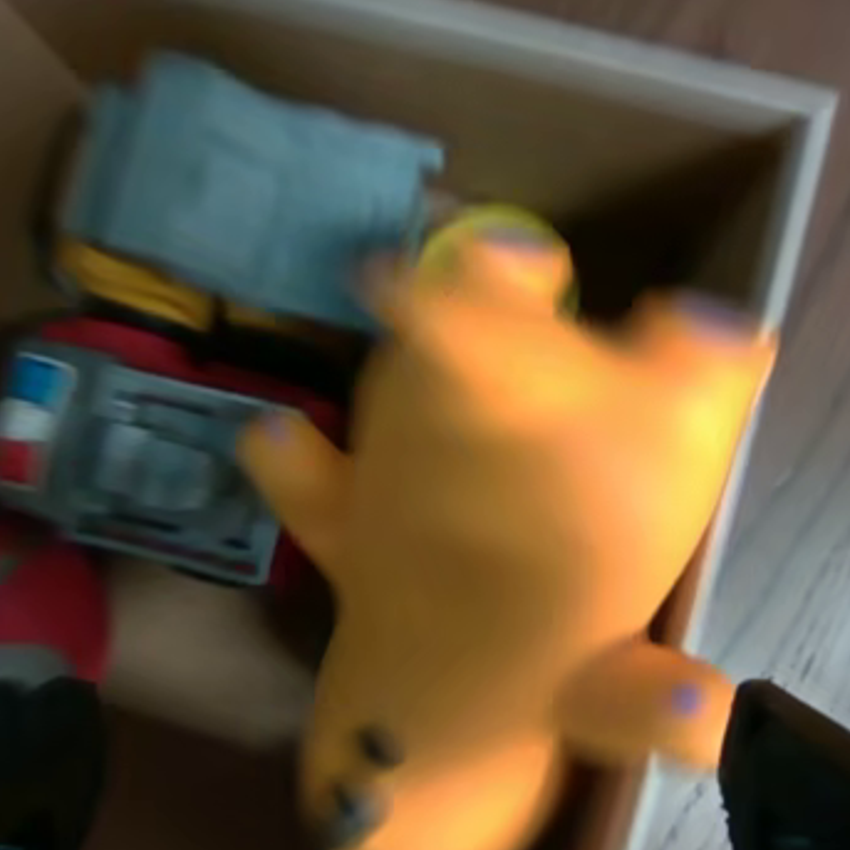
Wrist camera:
What do the fingertips have to move, sideways, up/down and forward/back, to reach the orange toy animal, in cm? Answer: right: 1.7 cm, then up: 0.1 cm, then forward: 4.2 cm
